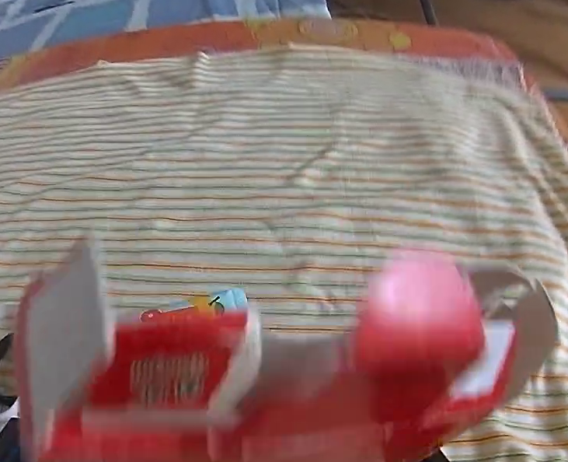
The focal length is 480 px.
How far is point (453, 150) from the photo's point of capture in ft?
1.049

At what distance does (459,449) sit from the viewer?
19.3 cm

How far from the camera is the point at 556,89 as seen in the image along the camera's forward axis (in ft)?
3.237

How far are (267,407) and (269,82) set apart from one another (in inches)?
13.54

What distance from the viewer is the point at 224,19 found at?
54.3 cm

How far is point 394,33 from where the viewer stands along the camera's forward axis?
0.485 metres

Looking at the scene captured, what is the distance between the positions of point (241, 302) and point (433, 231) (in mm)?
121

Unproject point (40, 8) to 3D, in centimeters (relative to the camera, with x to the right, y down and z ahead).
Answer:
(-40.9, -41.2, 70.6)

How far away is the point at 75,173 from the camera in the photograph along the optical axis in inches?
12.48

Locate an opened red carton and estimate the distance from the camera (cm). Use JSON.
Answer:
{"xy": [176, 372], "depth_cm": 7.0}

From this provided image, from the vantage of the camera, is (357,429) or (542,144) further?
(542,144)

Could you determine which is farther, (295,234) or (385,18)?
(385,18)

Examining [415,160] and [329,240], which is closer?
[329,240]

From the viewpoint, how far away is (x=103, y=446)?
65 millimetres

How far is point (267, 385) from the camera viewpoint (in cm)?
6.9

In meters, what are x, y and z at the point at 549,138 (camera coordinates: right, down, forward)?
(0.215, -0.079, 0.338)

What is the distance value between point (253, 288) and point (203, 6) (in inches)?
18.75

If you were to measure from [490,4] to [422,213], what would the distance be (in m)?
1.390
